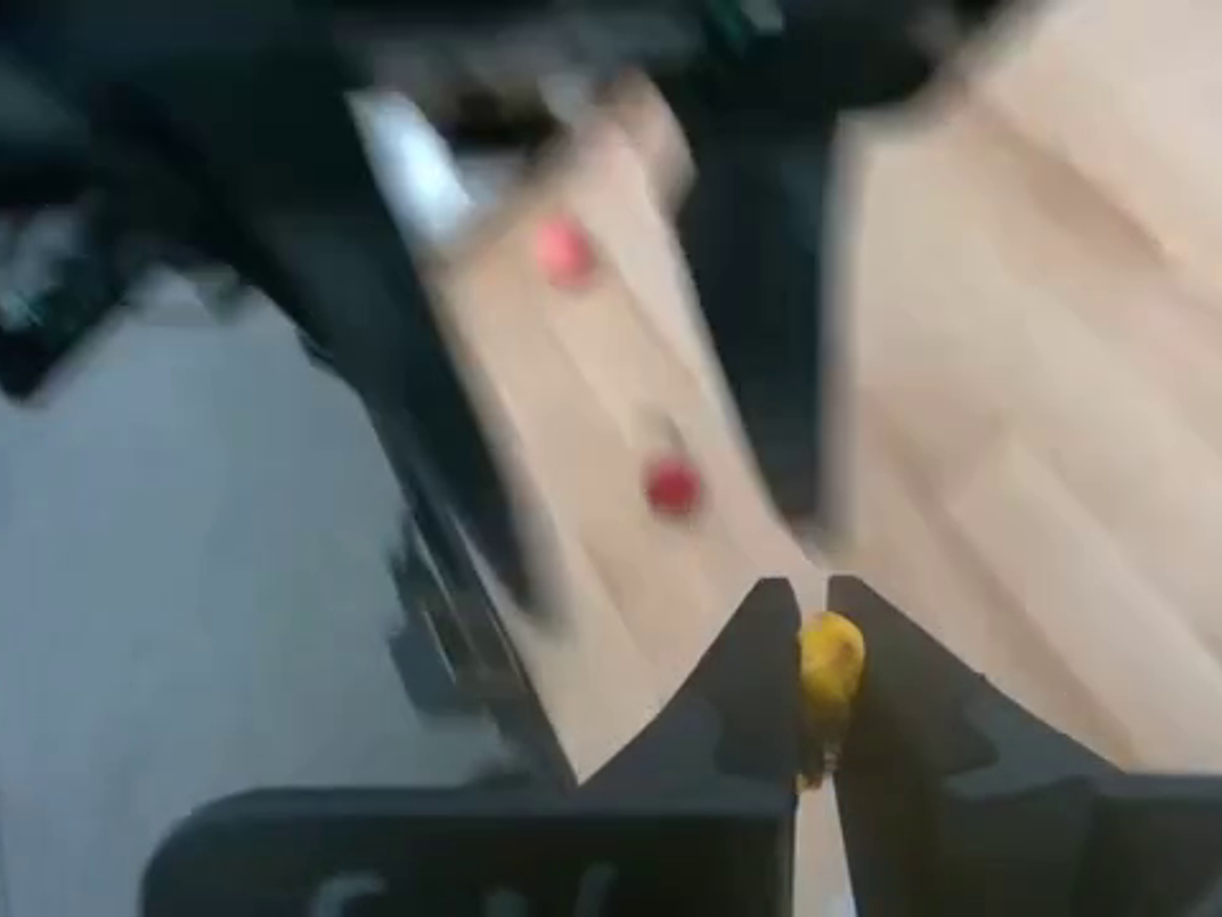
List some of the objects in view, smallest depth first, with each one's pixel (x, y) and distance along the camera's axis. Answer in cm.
red ball: [673, 485]; 38.0 cm
red ball: [563, 250]; 45.6 cm

